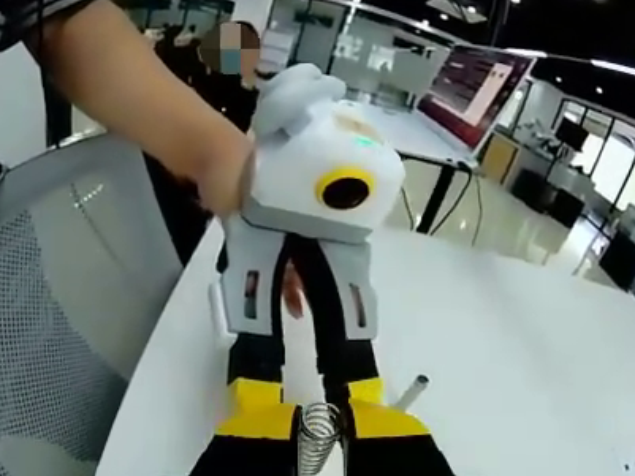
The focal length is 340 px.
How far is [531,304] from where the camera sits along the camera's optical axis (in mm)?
502

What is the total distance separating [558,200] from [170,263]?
510.5 cm

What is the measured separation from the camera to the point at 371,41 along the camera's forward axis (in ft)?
14.978

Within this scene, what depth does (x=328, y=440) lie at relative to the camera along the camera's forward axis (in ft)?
0.358

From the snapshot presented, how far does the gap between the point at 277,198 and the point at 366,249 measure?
0.071m

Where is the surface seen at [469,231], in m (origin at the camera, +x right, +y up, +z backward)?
(1.325, 0.070, -2.728)

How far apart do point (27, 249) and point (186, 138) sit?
15.0 cm

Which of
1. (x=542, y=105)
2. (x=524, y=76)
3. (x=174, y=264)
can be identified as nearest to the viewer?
(x=174, y=264)

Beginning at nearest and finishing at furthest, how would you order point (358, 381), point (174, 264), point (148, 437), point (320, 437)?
point (320, 437) < point (358, 381) < point (148, 437) < point (174, 264)

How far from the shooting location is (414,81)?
15.483 ft

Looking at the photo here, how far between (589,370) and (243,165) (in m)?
0.574

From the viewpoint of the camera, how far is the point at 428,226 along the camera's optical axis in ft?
2.736

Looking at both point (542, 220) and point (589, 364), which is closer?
point (589, 364)

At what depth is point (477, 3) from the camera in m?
3.740

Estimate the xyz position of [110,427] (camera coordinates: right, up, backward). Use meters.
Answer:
(-0.179, -0.161, -0.214)

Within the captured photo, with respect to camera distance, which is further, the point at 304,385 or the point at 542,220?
the point at 542,220

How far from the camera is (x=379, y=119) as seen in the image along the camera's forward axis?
685 millimetres

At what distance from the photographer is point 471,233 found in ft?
8.891

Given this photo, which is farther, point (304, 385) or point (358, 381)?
point (304, 385)

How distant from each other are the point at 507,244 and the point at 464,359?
9.410 ft

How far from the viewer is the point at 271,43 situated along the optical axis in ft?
15.300

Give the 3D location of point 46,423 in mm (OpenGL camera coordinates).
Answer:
(-199, -131, -157)

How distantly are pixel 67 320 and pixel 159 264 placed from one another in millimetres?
135
